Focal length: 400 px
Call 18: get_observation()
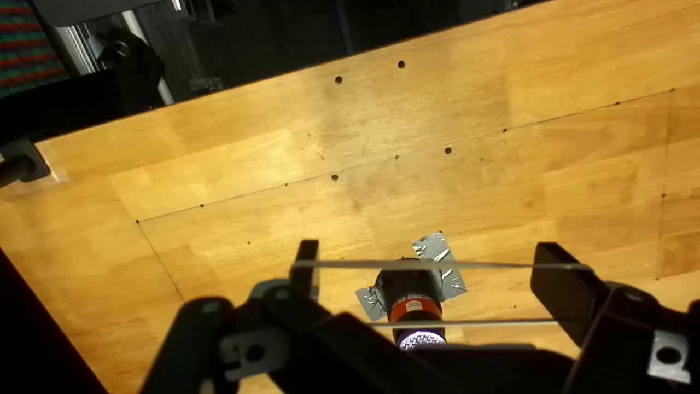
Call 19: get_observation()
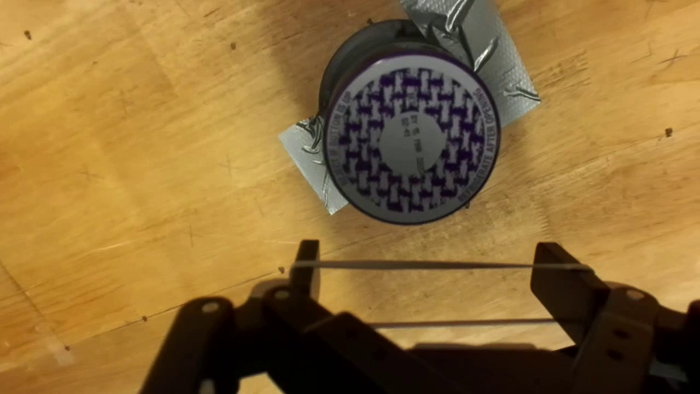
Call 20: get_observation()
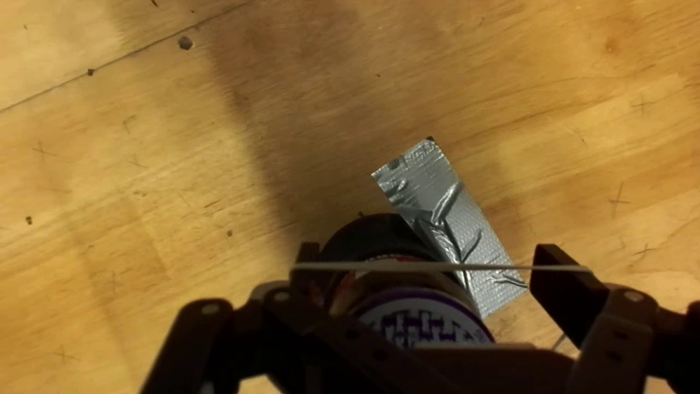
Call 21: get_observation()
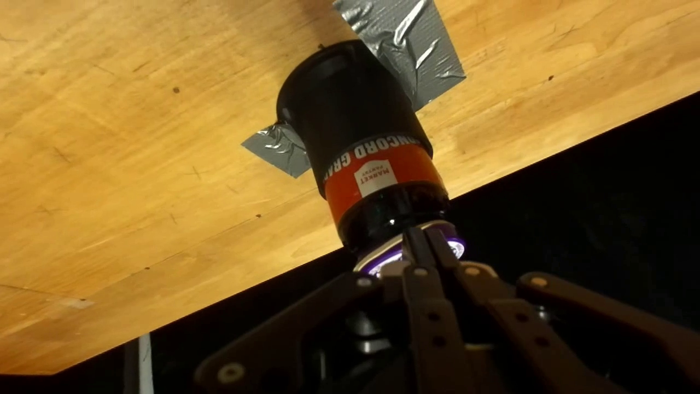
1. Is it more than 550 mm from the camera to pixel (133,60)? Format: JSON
{"value": false}
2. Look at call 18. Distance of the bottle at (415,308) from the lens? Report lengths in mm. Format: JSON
{"value_mm": 535}
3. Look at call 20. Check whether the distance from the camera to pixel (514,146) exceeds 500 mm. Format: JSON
{"value": false}
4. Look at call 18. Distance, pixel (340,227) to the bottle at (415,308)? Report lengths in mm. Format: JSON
{"value_mm": 160}
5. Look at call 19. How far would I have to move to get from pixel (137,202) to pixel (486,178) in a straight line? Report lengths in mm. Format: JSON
{"value_mm": 273}
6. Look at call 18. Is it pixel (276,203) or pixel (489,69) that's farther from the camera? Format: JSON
{"value": "pixel (276,203)"}
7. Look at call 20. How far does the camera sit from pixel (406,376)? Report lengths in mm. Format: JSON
{"value_mm": 76}
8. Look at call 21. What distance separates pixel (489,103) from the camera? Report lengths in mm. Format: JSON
{"value_mm": 358}
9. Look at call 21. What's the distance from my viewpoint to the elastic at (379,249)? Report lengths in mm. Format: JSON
{"value_mm": 210}
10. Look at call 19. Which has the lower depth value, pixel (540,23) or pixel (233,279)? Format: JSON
{"value": "pixel (540,23)"}
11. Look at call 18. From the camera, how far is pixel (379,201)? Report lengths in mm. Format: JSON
{"value_mm": 581}
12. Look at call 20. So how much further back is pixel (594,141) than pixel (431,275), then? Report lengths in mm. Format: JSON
{"value_mm": 80}
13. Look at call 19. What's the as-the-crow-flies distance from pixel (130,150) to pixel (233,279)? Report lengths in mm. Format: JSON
{"value_mm": 128}
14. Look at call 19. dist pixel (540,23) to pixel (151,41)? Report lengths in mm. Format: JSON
{"value_mm": 253}
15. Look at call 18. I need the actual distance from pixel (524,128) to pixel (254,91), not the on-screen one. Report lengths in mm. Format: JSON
{"value_mm": 352}
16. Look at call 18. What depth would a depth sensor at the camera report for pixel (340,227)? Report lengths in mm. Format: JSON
{"value_mm": 602}
